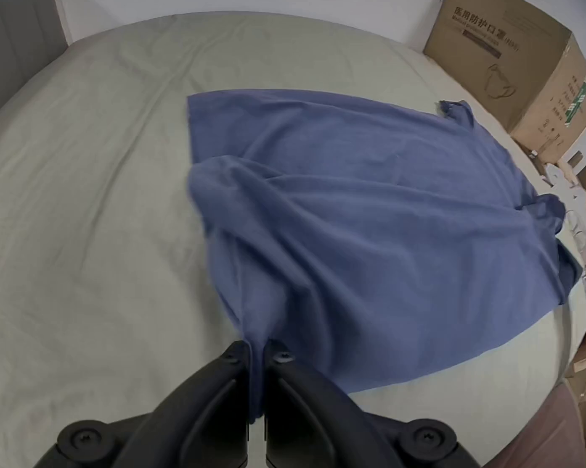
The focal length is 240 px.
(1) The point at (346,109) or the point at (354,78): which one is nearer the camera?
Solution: point at (346,109)
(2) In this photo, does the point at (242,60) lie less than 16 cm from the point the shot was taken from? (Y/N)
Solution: N
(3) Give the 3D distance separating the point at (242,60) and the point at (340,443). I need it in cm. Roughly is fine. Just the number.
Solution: 45
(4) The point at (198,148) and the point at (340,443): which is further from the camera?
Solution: point at (198,148)
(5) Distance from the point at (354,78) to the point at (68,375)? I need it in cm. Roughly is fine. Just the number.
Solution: 52
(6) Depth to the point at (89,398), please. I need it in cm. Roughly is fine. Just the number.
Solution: 9
